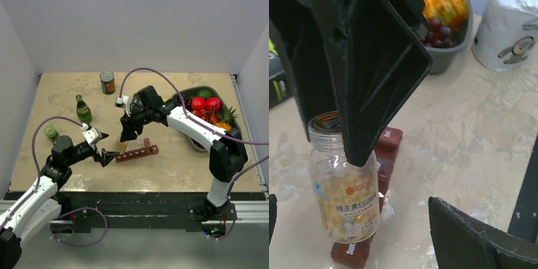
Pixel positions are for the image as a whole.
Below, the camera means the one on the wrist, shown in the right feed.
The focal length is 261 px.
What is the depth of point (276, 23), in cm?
15.1
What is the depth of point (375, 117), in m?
0.161
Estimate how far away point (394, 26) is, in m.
0.132
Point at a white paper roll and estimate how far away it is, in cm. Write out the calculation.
Pixel: (512, 33)
Endpoints: (483, 12), (535, 42)
Span in pixels = sqrt((535 - 483)^2 + (42 - 12)^2) = 60 px
Real span ≈ 10.8 cm
Depth = focal length * real span / span in pixels = 261 * 10.8 / 60 = 47.0 cm
